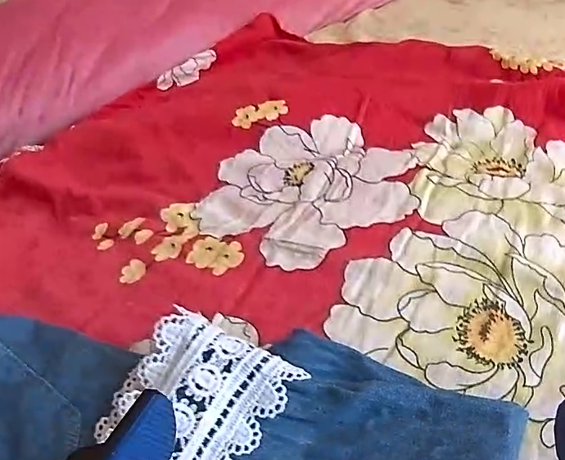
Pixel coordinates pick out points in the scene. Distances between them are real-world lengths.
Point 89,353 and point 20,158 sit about 339 mm from each other.
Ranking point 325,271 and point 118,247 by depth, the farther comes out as point 118,247.
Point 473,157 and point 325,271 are 155 mm apart.
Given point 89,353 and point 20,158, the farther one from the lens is point 20,158.
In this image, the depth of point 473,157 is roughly 357 mm.
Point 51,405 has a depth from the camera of 242 mm.
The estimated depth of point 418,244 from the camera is 296 mm.
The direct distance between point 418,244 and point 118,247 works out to 222 mm.
